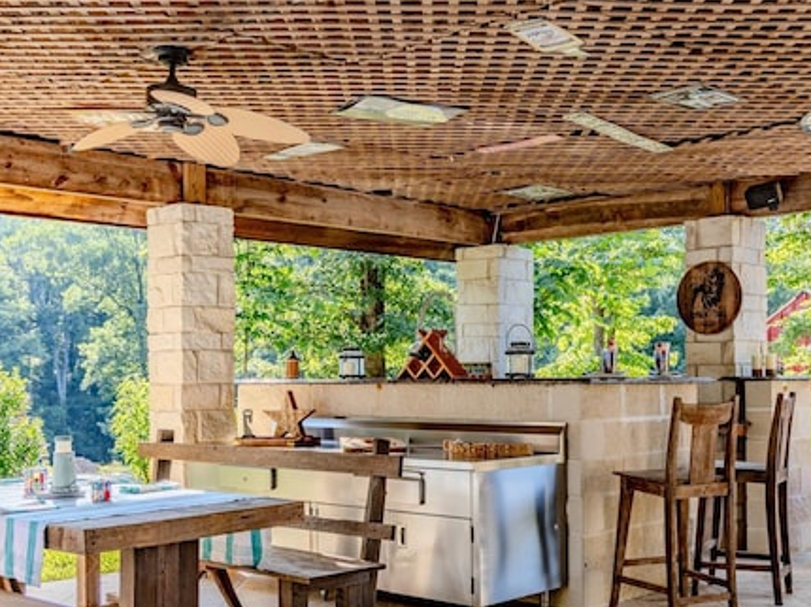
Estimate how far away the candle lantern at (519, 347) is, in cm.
661.5
